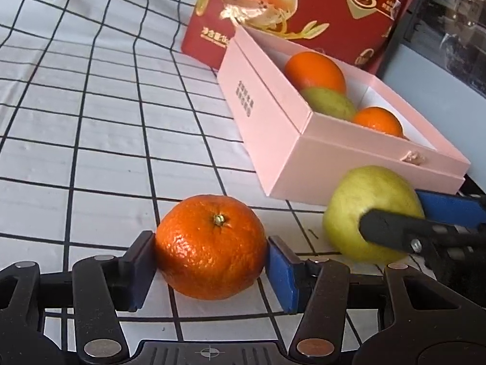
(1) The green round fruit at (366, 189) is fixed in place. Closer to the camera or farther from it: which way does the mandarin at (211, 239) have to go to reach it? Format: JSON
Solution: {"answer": "farther"}
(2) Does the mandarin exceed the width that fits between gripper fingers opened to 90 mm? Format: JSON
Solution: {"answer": false}
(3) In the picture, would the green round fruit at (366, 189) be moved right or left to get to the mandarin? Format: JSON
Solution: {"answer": "left"}
